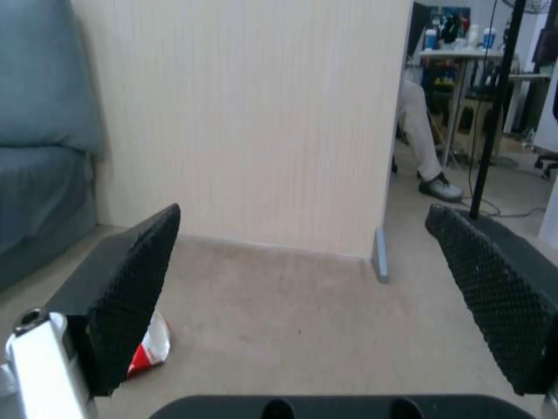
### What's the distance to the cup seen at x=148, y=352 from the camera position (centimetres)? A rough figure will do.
I'd estimate 67 cm.

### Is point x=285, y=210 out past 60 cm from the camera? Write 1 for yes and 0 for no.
1

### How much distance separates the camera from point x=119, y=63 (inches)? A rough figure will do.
Estimated at 42 in.

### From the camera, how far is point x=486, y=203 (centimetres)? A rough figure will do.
About 176 cm from the camera.

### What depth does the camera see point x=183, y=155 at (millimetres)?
1146 mm or so.

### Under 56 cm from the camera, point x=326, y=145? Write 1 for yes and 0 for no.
0

